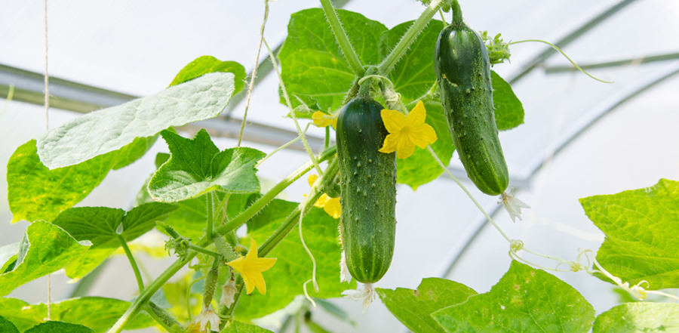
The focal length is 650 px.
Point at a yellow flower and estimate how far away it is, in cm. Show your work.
Position in the image: (407, 131)
Edges: (379, 149), (426, 116)
Size in the image = sqrt((426 - 379)^2 + (149 - 116)^2) = 57 px
Actual size ≈ 3.3 cm
Depth = focal length * actual size / size in the image = 650 * 3.3 / 57 = 37.6 cm
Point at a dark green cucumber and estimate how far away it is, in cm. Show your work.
Position in the image: (366, 191)
Edges: (360, 97), (370, 282)
Size in the image = sqrt((370 - 360)^2 + (282 - 97)^2) = 185 px
Actual size ≈ 10.8 cm
Depth = focal length * actual size / size in the image = 650 * 10.8 / 185 = 37.9 cm
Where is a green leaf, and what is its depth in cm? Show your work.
Position in the image: (136, 121)
Edges: (38, 154), (232, 84)
Size in the image = sqrt((232 - 38)^2 + (154 - 84)^2) = 206 px
Actual size ≈ 13.3 cm
Depth = focal length * actual size / size in the image = 650 * 13.3 / 206 = 42.0 cm
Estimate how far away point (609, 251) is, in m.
0.454
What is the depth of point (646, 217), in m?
0.428
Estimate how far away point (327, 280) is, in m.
0.594
